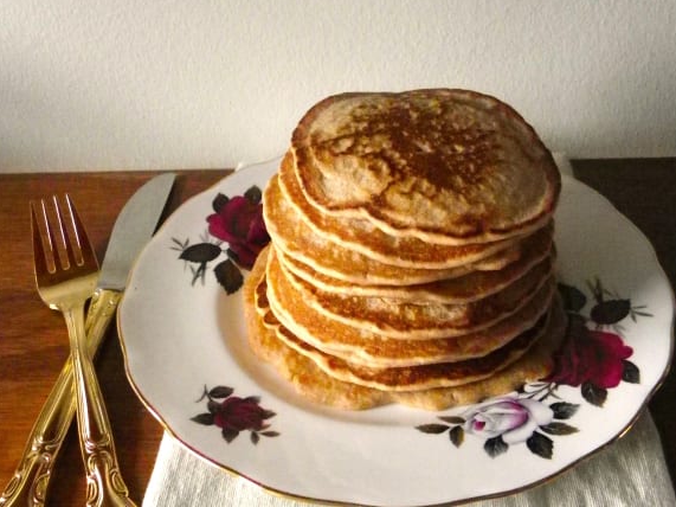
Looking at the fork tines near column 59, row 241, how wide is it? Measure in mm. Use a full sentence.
Side to side, the width of the fork tines near column 59, row 241 is about 24 mm.

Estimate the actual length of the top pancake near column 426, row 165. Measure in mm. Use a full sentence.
Physically, the top pancake near column 426, row 165 is about 104 mm in length.

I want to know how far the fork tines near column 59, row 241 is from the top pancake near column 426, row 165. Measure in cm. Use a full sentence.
The distance from the fork tines near column 59, row 241 to the top pancake near column 426, row 165 is 20.9 cm.

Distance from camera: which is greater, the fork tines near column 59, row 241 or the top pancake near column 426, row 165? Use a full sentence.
For the fork tines near column 59, row 241 versus the top pancake near column 426, row 165, the deeper object is the fork tines.

